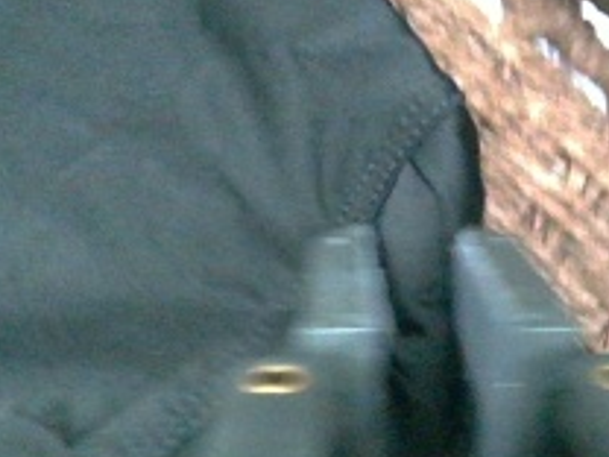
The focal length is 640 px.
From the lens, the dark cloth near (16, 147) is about 112 mm away.
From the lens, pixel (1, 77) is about 113 mm away.
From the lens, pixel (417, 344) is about 98 mm away.
